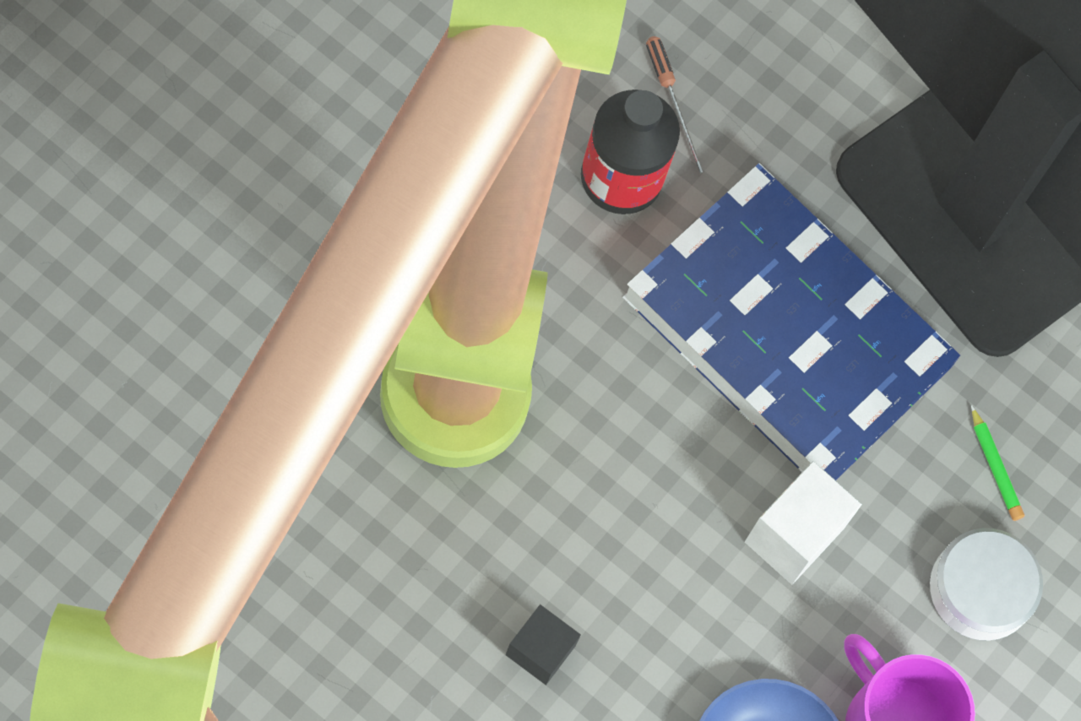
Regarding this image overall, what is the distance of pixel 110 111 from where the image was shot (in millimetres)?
2369

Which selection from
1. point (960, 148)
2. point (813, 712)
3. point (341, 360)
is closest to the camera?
point (341, 360)

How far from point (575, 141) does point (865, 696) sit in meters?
0.531

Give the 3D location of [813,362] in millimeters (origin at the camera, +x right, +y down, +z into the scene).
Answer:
(220, 2, 2323)

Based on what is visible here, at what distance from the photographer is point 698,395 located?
92.07 inches

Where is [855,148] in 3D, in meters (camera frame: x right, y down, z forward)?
(0.263, -0.177, 2.411)

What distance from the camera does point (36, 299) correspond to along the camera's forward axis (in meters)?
2.311

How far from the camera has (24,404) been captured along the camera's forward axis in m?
2.282

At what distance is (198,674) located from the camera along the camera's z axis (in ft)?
5.582

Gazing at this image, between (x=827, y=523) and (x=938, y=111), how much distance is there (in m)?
0.404

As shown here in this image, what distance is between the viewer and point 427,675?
7.361ft

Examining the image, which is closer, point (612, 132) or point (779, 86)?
point (612, 132)

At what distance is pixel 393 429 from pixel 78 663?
24.51 inches

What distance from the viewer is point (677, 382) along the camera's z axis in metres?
2.341

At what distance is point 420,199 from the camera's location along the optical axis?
168.7 centimetres

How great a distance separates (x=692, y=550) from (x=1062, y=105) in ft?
1.506

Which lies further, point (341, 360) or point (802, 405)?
point (802, 405)
